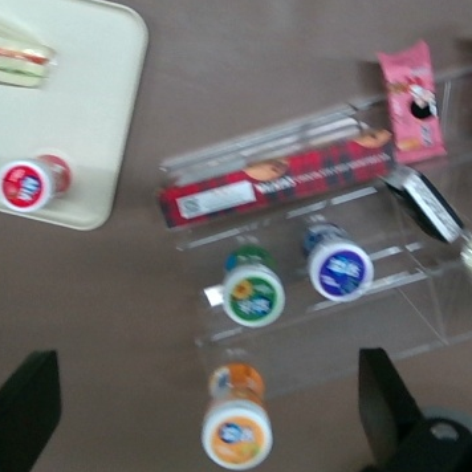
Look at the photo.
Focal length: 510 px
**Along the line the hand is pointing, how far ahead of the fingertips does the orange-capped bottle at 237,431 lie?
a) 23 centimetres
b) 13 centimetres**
a

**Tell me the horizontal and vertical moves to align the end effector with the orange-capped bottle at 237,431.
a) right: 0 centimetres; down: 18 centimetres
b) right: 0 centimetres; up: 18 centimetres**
a

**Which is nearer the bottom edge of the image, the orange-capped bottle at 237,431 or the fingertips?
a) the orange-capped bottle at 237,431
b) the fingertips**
a

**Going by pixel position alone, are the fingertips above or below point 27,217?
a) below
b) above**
a

